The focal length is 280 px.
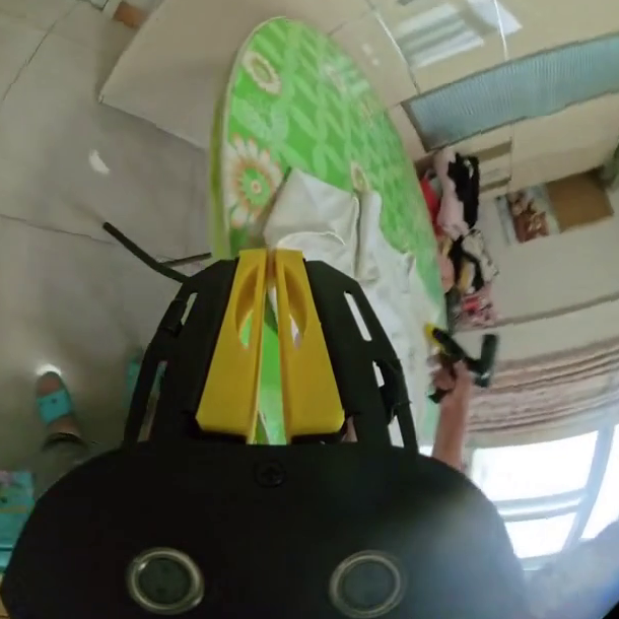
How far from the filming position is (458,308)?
8.002 ft

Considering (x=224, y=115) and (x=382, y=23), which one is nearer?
(x=224, y=115)

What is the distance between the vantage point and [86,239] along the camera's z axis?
805mm

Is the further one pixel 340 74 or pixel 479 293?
pixel 479 293

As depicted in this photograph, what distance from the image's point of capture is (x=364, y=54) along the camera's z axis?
2.591 feet

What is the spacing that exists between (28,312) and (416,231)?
1.283m

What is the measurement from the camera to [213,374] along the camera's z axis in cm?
7.3

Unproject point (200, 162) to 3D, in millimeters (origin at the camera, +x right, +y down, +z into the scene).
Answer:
(-550, -748, 1258)

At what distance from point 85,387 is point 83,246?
1.684ft

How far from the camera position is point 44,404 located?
24.05 inches

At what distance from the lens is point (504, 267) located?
7.538 ft

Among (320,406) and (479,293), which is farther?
(479,293)

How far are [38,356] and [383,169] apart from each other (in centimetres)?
117.3

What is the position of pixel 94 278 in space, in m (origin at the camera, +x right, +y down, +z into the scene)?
(-0.768, -0.083, 0.835)

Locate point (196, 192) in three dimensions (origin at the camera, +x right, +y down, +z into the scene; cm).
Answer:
(-55.0, -56.9, 124.2)

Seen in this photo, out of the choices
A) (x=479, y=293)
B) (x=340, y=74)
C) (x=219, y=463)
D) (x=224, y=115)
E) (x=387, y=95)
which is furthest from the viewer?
(x=479, y=293)

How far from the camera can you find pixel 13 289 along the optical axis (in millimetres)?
584

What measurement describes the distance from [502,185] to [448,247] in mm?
707

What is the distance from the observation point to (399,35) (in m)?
0.700

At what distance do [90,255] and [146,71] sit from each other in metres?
0.764

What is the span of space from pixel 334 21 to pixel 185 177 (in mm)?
964

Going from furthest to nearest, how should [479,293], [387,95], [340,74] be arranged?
[479,293] > [387,95] > [340,74]

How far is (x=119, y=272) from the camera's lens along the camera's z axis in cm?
91.6
